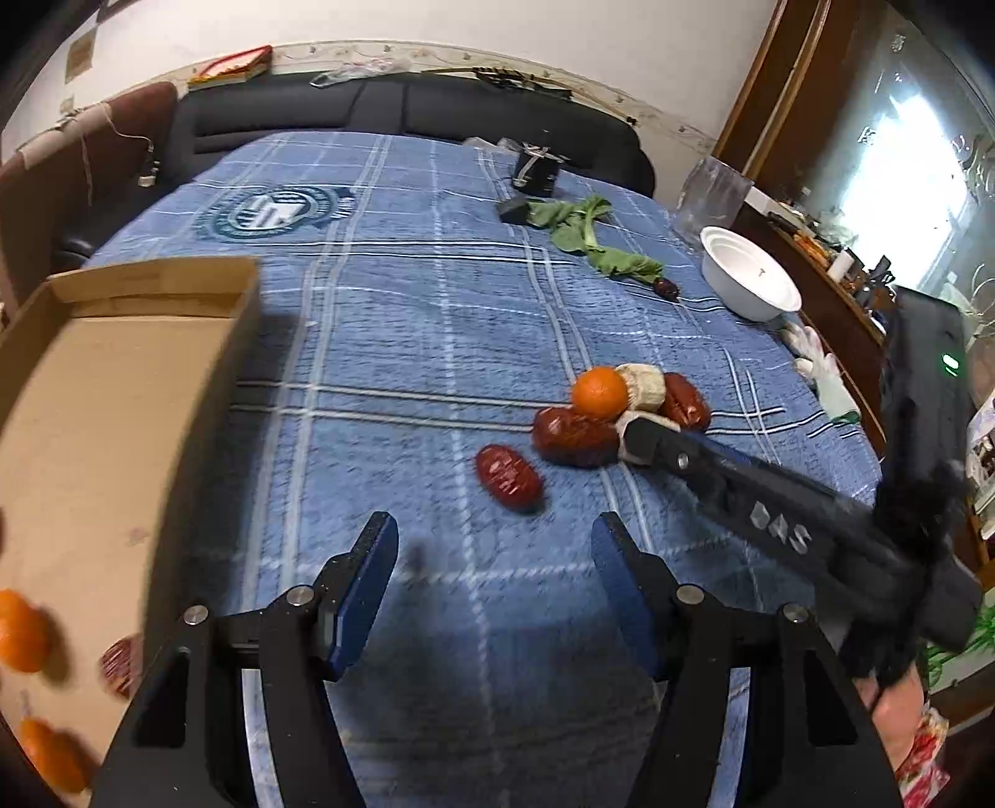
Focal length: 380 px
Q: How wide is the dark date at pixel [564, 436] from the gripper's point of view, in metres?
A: about 0.025 metres
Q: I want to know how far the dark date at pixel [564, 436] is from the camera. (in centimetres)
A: about 16.8 centimetres
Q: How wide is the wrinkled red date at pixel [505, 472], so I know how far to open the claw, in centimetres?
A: about 2.0 centimetres
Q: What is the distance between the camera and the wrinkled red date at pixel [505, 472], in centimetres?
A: about 15.2 centimetres
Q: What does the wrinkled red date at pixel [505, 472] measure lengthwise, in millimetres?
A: about 32 millimetres
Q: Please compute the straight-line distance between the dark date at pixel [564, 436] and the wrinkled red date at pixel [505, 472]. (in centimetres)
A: about 3.4 centimetres
